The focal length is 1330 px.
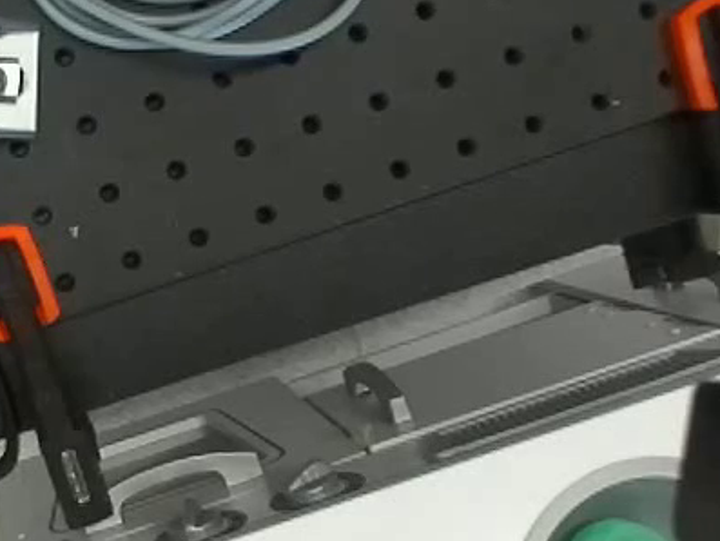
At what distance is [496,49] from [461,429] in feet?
0.85

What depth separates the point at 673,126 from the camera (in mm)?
733

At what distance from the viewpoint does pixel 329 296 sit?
2.304 ft

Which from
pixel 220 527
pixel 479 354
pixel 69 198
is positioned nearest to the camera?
pixel 69 198

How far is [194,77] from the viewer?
26.75 inches

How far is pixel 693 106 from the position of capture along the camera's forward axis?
726mm

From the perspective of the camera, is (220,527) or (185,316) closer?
(185,316)

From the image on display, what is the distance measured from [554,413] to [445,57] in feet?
0.84

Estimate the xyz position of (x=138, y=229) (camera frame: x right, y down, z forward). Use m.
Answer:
(-0.114, -0.021, 0.678)

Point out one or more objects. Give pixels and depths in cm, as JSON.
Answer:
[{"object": "black table", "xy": [291, 175], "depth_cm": 69.4}]

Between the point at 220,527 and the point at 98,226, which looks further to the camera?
the point at 220,527

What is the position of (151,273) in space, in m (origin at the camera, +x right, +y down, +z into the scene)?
(-0.108, 0.001, 0.682)

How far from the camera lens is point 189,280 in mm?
685

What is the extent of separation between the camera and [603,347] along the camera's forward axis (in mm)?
943

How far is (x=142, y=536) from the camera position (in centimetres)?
80.9

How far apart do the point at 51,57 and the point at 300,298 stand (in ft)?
0.58

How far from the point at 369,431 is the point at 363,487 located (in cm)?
9.1

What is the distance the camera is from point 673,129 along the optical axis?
73.4 cm
